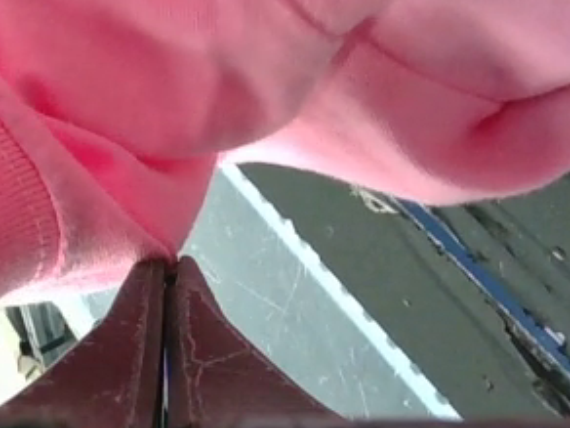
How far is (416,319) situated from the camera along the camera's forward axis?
0.732 ft

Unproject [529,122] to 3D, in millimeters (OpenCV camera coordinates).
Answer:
(42, -16, 138)

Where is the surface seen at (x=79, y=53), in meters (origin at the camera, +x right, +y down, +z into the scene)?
(-0.035, -0.027, 0.125)

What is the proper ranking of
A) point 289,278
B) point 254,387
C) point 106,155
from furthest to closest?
point 289,278, point 106,155, point 254,387

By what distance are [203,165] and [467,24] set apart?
0.171ft

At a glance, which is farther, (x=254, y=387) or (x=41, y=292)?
(x=41, y=292)

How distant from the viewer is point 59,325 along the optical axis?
0.771 metres

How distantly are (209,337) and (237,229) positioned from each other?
0.632 feet

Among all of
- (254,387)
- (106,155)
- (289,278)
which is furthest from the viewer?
(289,278)

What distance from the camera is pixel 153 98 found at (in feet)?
0.417

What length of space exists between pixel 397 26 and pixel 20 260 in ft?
0.236

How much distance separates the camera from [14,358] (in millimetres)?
885

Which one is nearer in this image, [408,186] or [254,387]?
[254,387]

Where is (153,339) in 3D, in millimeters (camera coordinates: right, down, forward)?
(-18, 17, 101)

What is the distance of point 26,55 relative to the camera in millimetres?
124

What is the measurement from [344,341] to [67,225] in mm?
165

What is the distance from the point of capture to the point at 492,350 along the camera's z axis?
201 mm

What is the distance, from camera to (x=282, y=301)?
29.3 centimetres

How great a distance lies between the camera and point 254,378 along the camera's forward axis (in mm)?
90

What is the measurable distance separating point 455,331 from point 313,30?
0.115 metres

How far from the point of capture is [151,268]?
13.3cm

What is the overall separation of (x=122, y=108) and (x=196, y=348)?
49 mm
